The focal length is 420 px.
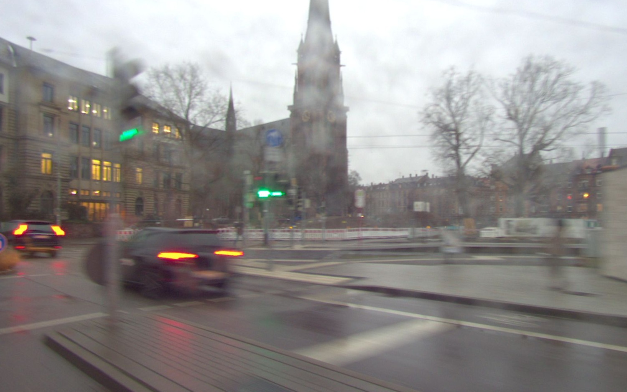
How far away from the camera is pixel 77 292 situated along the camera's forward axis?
9.48m

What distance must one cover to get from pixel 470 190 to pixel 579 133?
13.6 metres

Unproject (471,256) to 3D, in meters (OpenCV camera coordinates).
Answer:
(6.31, 2.36, 16.15)

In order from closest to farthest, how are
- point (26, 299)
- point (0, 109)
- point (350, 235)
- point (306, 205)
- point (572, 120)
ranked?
point (26, 299), point (306, 205), point (350, 235), point (572, 120), point (0, 109)

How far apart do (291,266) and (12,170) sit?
139ft

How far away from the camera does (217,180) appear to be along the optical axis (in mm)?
54062

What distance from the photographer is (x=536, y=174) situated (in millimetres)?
44838

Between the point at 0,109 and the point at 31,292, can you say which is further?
the point at 0,109

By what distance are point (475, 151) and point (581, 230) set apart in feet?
66.5

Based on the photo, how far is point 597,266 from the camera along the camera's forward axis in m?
12.3

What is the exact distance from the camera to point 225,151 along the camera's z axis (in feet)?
179

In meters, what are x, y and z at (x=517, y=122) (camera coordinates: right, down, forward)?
(23.47, -8.16, 46.73)

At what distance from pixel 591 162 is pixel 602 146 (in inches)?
1093

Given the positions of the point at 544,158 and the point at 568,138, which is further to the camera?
the point at 544,158

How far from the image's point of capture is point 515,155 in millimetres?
47512

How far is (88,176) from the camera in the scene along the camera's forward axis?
60217 mm

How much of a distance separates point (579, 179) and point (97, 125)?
6253 centimetres

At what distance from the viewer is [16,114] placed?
173ft

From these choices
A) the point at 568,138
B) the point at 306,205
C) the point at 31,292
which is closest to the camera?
the point at 31,292

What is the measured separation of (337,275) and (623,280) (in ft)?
24.5

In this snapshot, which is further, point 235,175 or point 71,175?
point 71,175

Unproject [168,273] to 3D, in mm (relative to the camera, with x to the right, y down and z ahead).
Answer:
(-2694, 1420, 7971)

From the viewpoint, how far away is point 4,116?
51572 millimetres
